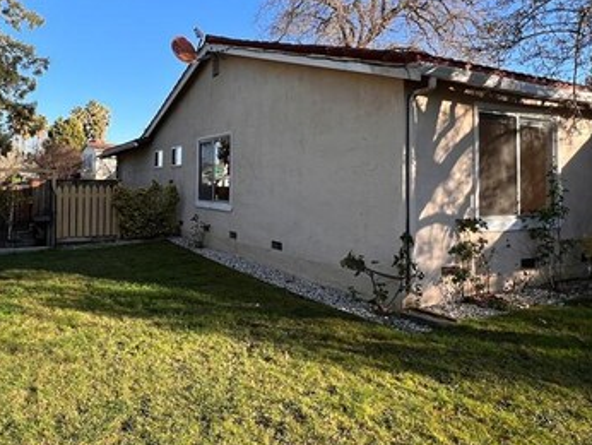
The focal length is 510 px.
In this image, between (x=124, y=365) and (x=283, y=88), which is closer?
(x=124, y=365)

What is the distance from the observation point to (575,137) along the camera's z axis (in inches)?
377

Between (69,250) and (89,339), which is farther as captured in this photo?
(69,250)

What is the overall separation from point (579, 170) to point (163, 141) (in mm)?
10205

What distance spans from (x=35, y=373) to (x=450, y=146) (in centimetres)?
593

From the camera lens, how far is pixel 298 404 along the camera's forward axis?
4.20m

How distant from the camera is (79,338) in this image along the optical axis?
5.38 metres

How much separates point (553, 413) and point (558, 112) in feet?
20.1

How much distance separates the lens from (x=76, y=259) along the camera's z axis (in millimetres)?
10358

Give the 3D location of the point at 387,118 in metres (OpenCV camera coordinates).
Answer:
(1.20, -1.44, 7.18)

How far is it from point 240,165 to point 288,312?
4.57 metres

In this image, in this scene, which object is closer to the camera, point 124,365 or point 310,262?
point 124,365

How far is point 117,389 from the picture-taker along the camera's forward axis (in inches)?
166

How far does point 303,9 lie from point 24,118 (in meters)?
17.0

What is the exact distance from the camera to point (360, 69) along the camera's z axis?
707 cm

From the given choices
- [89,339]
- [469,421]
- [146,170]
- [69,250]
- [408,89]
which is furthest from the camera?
[146,170]

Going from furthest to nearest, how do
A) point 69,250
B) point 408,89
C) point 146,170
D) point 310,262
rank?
1. point 146,170
2. point 69,250
3. point 310,262
4. point 408,89

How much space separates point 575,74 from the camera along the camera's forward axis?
8.13 metres

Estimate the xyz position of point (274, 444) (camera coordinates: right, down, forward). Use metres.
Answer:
(-0.17, 1.45, 3.61)

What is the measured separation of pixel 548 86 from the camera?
8.02 m

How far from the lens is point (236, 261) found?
10.4 meters

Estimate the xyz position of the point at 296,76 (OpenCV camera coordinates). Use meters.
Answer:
(-0.01, -2.58, 8.88)

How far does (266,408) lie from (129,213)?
1042cm
